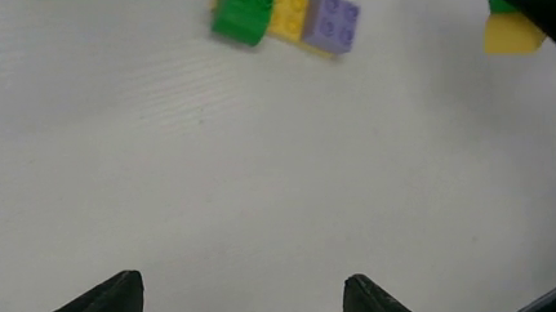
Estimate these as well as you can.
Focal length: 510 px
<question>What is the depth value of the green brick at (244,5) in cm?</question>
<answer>30.5 cm</answer>
